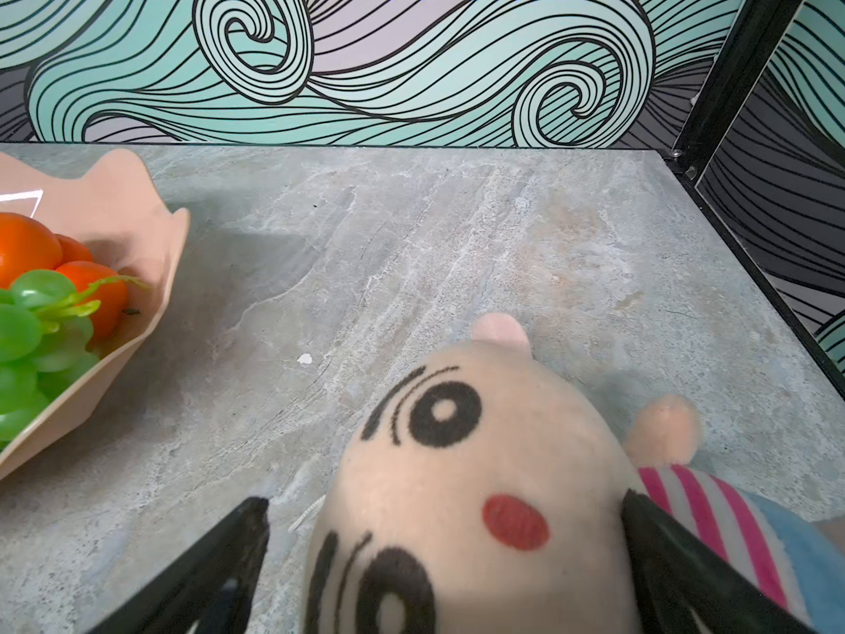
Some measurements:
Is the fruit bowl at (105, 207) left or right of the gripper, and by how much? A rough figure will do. left 9 inches
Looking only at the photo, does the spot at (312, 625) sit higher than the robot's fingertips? no
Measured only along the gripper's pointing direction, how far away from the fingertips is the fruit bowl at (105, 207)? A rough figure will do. 7 inches
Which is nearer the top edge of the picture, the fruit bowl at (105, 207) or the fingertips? the fruit bowl at (105, 207)
